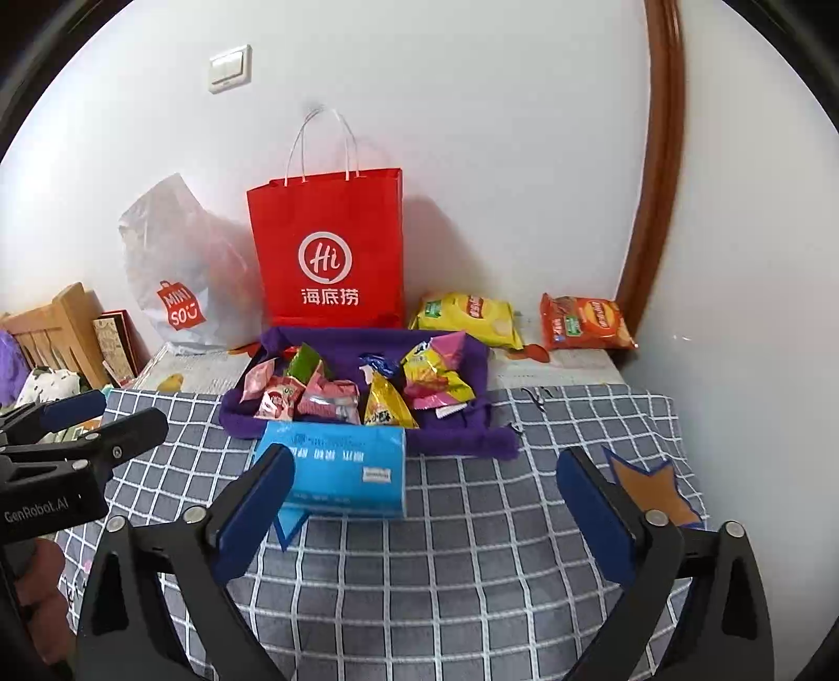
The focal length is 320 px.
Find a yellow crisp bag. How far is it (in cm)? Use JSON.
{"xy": [485, 318], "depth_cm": 53.2}
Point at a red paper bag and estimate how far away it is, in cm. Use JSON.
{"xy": [327, 235], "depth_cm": 41.6}
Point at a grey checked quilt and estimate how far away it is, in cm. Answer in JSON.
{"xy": [487, 582], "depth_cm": 24.3}
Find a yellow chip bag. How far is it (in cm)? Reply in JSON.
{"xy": [386, 405], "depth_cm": 36.7}
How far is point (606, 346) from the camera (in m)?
0.54
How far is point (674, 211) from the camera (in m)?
0.43
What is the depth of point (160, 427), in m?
0.11
